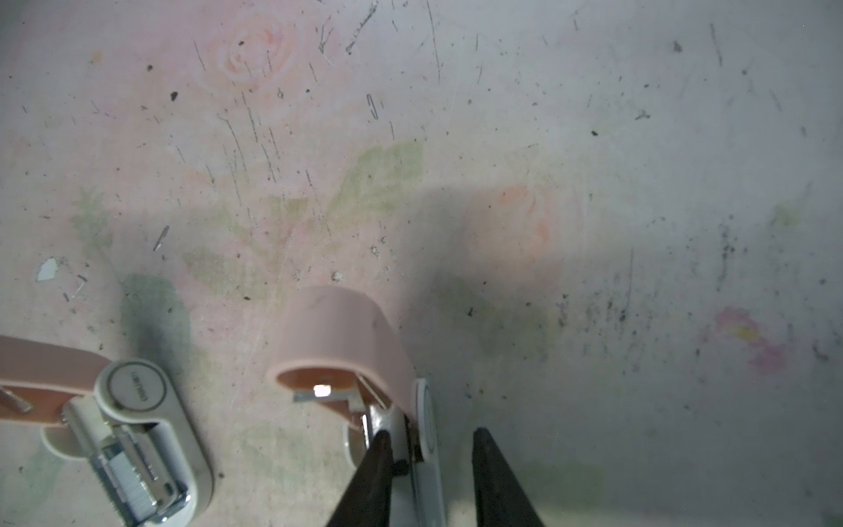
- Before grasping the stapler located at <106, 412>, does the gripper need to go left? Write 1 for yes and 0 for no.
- 1
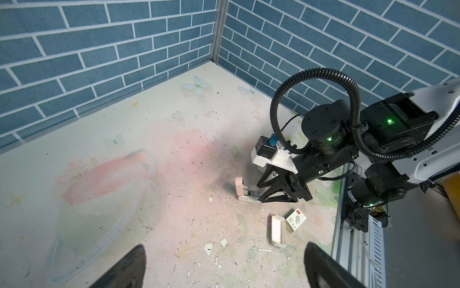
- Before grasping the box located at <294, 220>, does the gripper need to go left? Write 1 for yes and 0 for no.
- 0
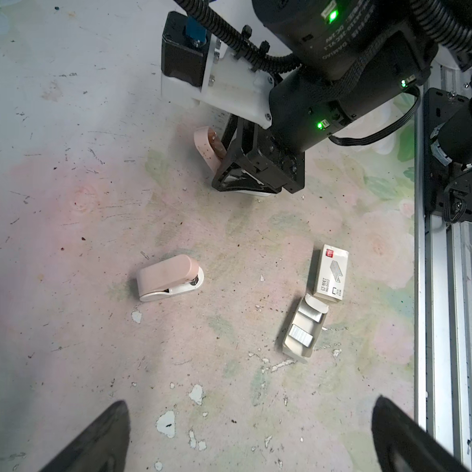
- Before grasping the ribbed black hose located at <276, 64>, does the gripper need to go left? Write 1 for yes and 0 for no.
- 0
